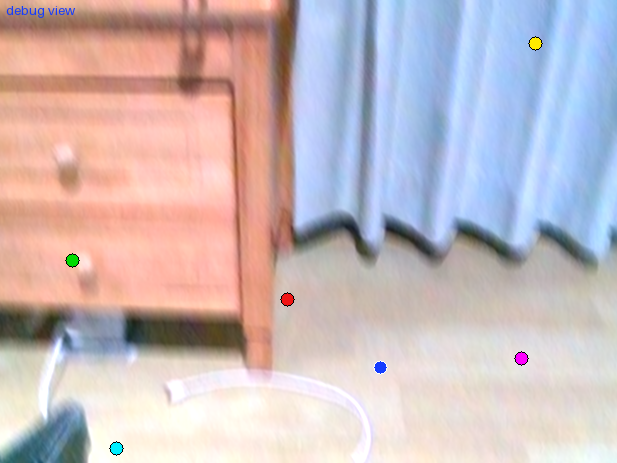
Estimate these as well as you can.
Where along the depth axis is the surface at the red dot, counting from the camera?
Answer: 1.120 m
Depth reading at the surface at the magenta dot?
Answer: 0.984 m
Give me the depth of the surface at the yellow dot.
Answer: 0.990 m
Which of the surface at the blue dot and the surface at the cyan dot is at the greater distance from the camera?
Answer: the surface at the blue dot
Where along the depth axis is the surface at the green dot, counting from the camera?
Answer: 0.844 m
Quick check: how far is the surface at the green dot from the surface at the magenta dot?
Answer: 0.644 m
